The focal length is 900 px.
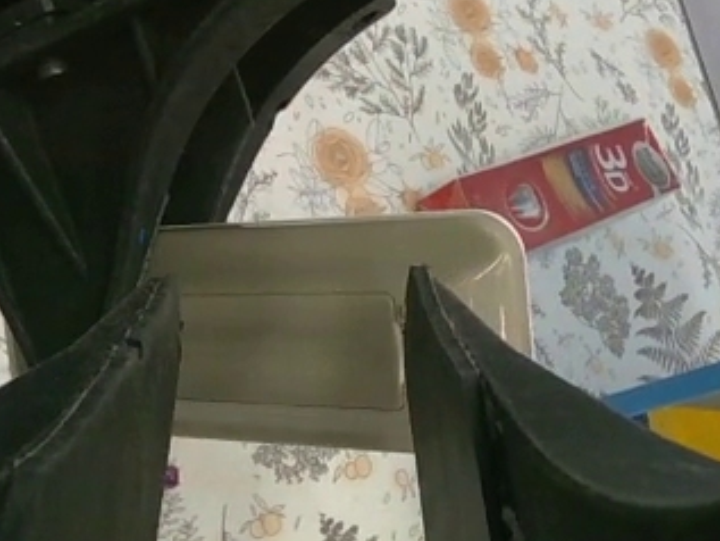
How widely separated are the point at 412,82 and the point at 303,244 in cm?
41.3

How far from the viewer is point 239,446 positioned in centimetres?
44.4

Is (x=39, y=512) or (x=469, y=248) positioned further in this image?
(x=469, y=248)

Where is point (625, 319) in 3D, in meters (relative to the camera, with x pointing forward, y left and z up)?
(0.609, -0.175, -0.031)

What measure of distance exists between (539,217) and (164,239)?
1.227 feet

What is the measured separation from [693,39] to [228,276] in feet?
2.251

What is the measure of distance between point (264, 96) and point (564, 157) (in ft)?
1.292

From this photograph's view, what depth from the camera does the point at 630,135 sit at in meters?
0.616

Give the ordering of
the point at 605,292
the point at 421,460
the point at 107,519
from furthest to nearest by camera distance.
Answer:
the point at 605,292 > the point at 421,460 > the point at 107,519

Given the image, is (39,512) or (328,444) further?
(328,444)

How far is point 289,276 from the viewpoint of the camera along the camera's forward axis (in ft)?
0.628

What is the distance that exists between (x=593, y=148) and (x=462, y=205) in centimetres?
12.9

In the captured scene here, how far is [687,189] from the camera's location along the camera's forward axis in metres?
0.691

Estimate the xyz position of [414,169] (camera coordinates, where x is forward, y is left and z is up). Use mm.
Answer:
(561, -34, 64)

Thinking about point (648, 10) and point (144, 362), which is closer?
point (144, 362)

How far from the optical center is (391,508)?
476mm

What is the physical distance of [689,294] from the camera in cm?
65.1

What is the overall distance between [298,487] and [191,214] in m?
0.264

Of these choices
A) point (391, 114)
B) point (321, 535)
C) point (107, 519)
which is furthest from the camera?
point (391, 114)

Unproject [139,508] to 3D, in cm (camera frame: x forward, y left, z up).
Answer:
(11.1, 2.7, -2.9)

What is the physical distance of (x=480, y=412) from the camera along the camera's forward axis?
9.2cm

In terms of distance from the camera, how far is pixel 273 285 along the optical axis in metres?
0.193

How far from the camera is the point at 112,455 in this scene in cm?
9.5
